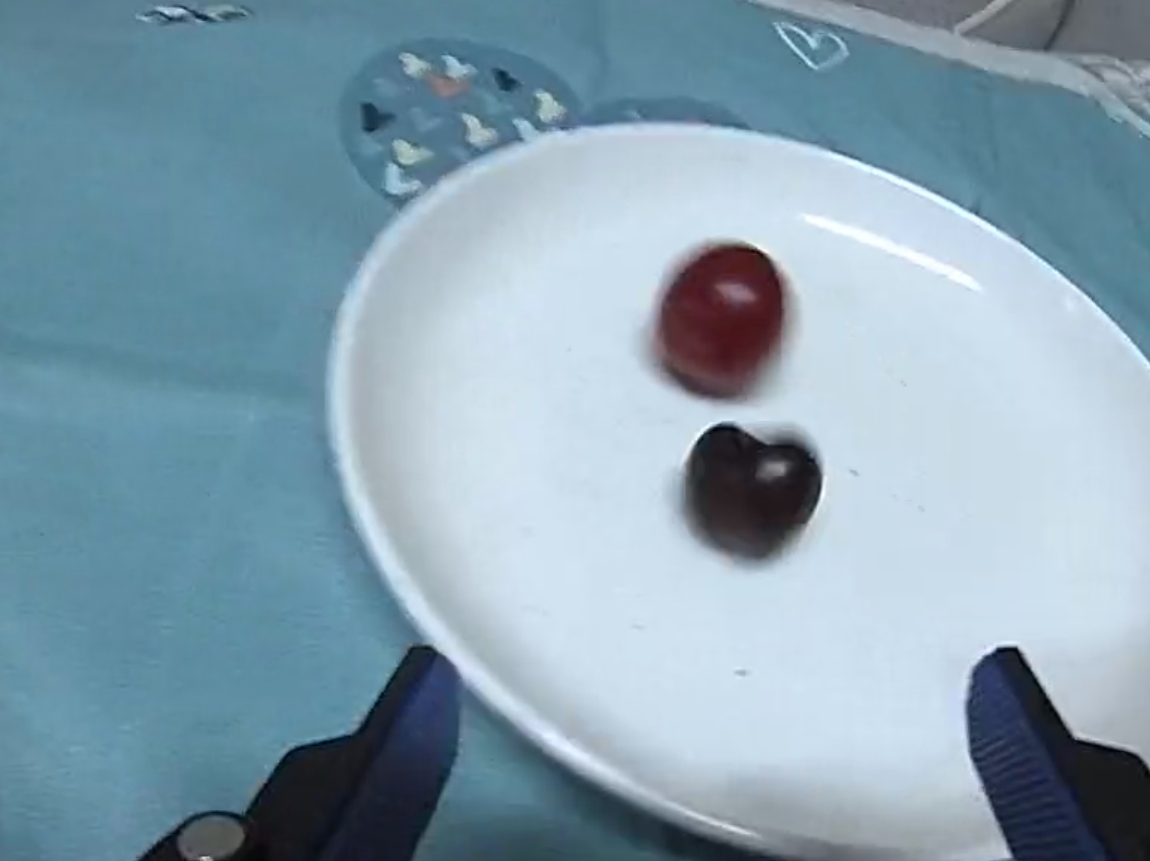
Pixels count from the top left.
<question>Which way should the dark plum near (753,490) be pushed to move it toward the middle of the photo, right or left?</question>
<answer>Left.</answer>
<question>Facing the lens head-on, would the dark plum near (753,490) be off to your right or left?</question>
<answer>Left.</answer>
